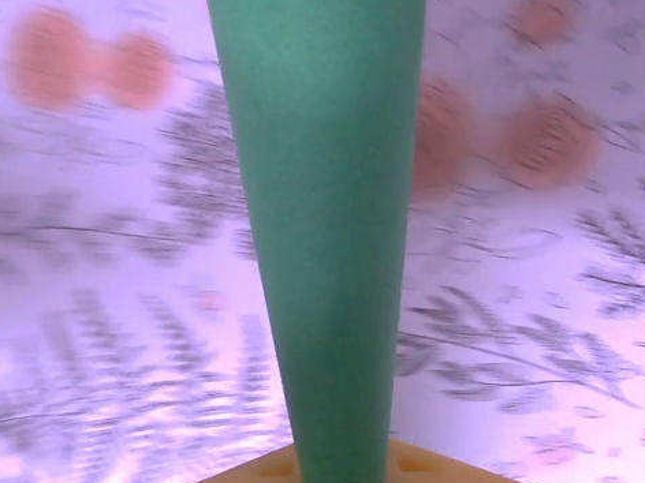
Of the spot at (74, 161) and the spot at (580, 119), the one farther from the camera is the spot at (74, 161).
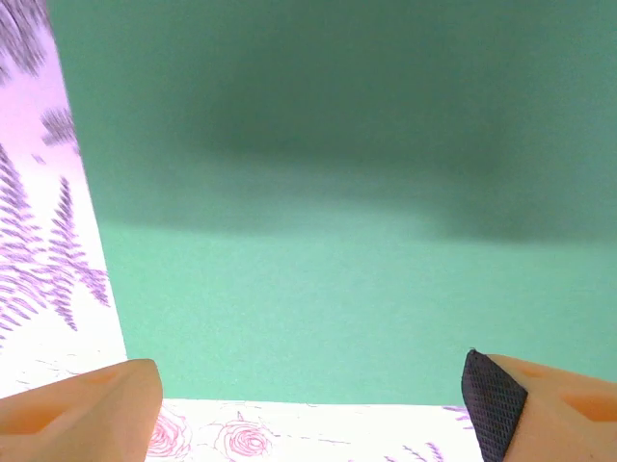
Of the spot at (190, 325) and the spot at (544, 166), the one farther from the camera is the spot at (190, 325).
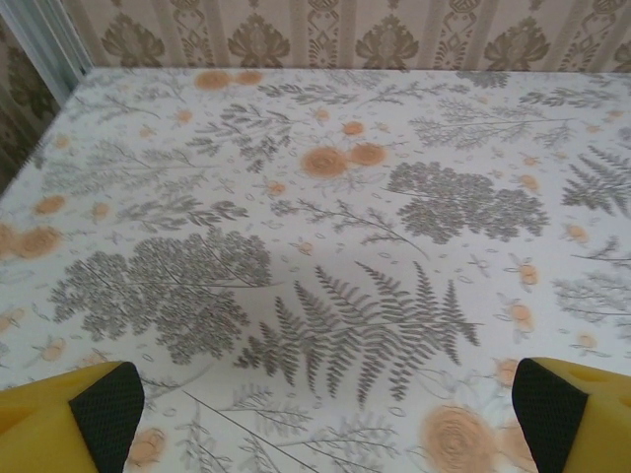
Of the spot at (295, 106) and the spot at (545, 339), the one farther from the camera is the spot at (295, 106).
